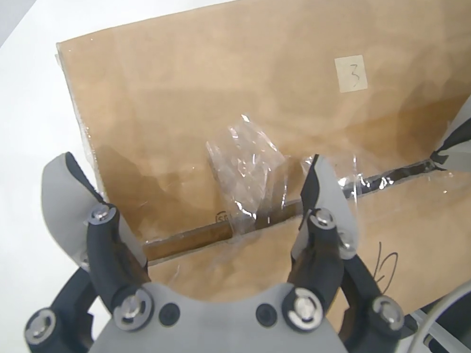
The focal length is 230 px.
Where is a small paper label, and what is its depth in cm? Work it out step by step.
Location: (351, 73)
Edges: (348, 56), (354, 91)
Span in the image = √((354 - 348)² + (91 - 56)²) = 36 px
True span ≈ 2.1 cm
Distance = focal length · true span / span in the image = 230 · 2.1 / 36 = 13.4 cm
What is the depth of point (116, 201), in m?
0.12
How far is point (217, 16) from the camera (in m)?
0.12
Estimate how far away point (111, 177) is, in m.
0.12
